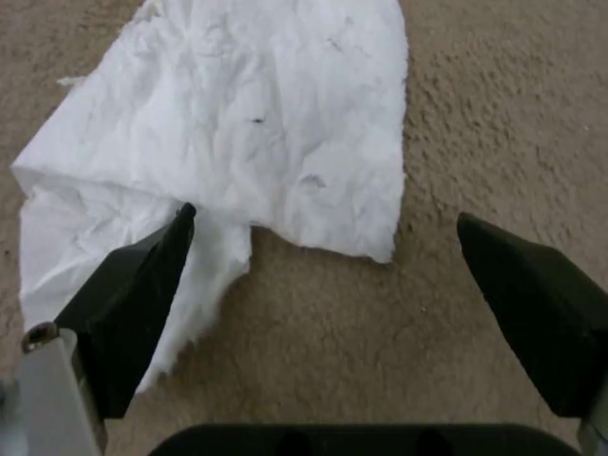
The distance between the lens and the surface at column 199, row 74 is 12cm.
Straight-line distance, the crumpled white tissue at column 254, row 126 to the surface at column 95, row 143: 6cm.
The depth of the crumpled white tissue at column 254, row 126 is 12cm.
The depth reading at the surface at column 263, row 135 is 12cm.
